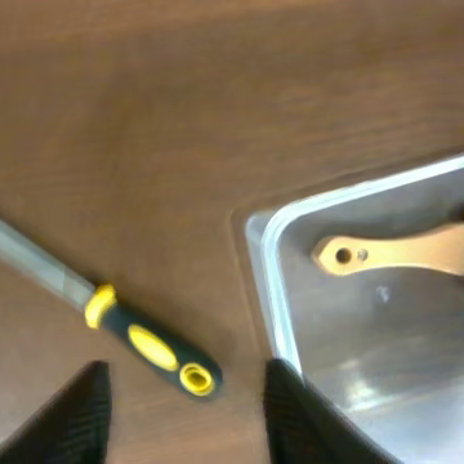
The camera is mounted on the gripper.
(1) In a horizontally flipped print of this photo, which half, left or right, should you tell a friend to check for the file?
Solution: Right.
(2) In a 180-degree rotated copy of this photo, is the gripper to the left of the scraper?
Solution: No.
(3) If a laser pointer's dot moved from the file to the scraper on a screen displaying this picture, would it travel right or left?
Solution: Right.
